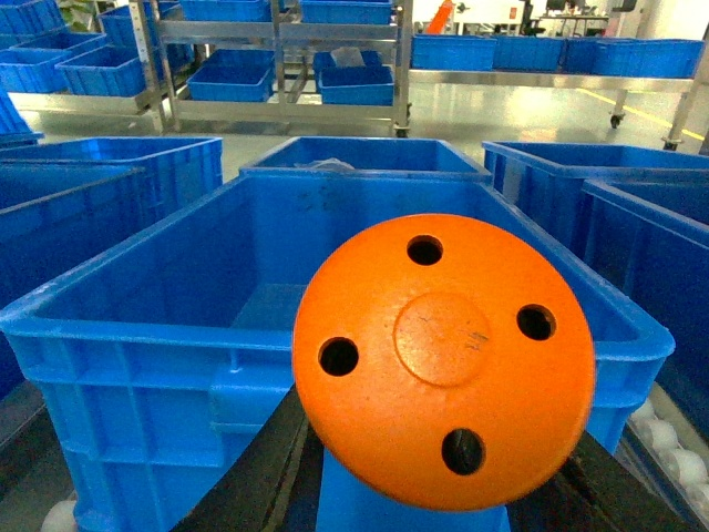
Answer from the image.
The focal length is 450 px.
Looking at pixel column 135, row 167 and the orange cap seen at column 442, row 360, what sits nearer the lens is the orange cap seen at column 442, row 360.
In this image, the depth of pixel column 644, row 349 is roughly 194 mm.
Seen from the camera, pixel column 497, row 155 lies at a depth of 905 mm.
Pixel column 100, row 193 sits 518 mm from the camera.
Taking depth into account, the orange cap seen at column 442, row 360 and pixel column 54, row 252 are 500 mm apart.
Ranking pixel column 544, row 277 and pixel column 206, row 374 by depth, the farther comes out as pixel column 206, row 374.
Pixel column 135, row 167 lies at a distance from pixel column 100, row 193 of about 104 mm.
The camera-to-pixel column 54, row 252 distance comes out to 444 mm.
